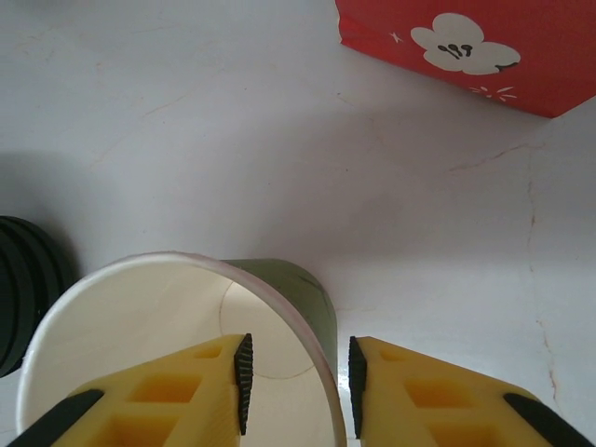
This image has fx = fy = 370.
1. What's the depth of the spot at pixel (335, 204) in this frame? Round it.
I'd estimate 0.19 metres.
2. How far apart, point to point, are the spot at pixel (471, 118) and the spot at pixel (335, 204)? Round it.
It's about 0.08 metres.
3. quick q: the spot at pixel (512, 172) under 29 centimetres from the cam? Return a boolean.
true
